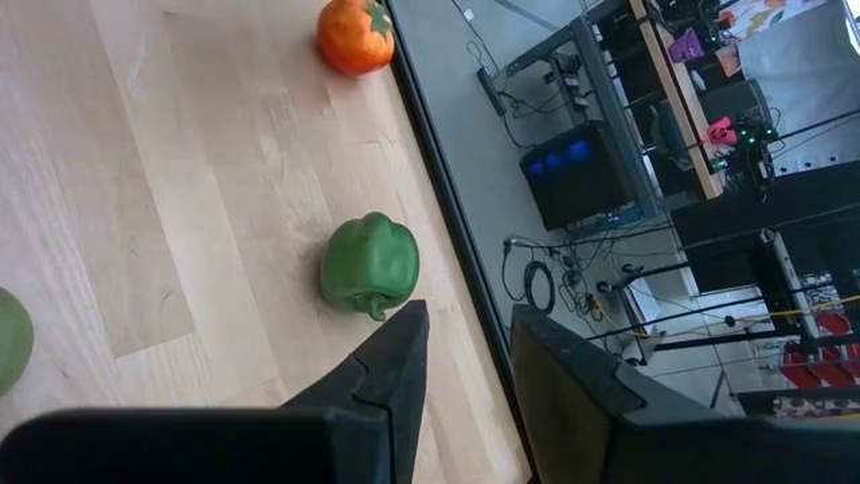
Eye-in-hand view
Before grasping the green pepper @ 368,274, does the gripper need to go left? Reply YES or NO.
YES
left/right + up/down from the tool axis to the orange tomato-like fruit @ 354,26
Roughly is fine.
left: 91 mm, up: 107 mm
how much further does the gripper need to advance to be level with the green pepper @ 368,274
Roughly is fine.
approximately 211 mm
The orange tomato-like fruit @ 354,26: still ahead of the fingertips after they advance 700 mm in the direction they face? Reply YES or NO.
NO
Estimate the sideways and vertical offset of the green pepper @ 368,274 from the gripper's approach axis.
left: 62 mm, down: 85 mm
